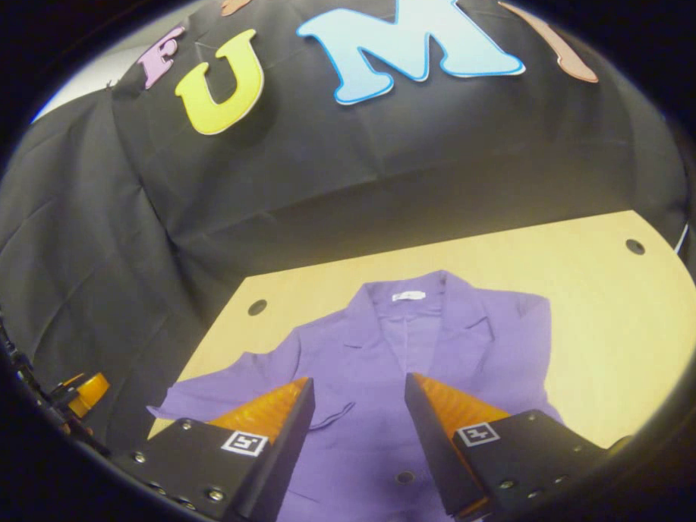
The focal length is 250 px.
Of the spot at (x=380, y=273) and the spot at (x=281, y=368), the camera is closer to the spot at (x=281, y=368).
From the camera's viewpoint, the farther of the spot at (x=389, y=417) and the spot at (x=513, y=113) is the spot at (x=513, y=113).
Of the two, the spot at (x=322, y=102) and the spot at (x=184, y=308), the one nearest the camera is the spot at (x=322, y=102).
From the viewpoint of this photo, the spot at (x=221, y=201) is 0.617 m away.
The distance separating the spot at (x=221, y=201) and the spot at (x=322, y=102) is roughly 0.421 m.
